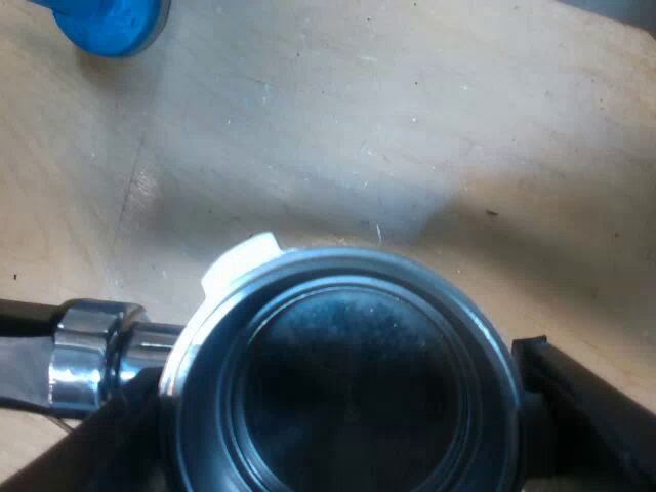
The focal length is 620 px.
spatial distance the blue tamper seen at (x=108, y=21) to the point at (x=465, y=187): 15 cm
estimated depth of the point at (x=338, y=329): 12 cm
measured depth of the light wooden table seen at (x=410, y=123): 23 cm
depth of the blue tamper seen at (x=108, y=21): 24 cm
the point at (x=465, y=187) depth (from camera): 22 cm
